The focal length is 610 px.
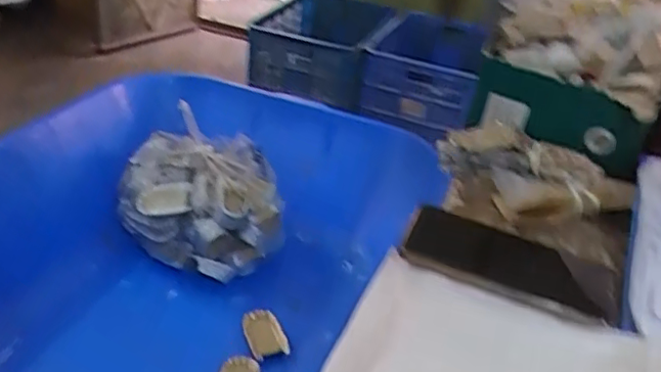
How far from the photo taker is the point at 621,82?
63.9 cm

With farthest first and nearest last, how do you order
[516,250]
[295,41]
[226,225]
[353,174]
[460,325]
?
[295,41] > [353,174] > [226,225] > [516,250] > [460,325]

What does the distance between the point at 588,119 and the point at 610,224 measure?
0.12 m

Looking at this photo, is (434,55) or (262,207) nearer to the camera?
(262,207)

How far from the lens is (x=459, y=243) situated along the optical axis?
0.54 metres

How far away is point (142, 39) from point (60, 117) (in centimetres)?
190.3

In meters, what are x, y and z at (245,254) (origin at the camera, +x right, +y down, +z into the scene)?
(-0.108, 0.087, 0.770)

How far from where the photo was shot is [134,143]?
0.83 m

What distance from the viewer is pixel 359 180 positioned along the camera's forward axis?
2.849 ft

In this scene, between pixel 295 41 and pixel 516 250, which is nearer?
pixel 516 250

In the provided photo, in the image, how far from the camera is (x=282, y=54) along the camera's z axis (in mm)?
2090

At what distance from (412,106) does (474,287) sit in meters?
1.60

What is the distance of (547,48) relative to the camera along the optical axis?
0.67 meters

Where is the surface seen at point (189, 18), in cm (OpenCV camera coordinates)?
(-60.1, -71.4, 260.7)

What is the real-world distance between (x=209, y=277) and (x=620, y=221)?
1.536 ft

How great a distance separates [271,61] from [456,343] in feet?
5.94

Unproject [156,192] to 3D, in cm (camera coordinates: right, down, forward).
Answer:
(-20.7, 0.8, 72.5)

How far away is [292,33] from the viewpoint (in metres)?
2.09

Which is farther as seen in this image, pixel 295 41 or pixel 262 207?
pixel 295 41

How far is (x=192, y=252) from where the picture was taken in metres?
0.76

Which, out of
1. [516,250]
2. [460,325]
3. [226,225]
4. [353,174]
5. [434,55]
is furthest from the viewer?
[434,55]

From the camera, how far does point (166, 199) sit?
721mm

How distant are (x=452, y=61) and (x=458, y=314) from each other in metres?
1.53
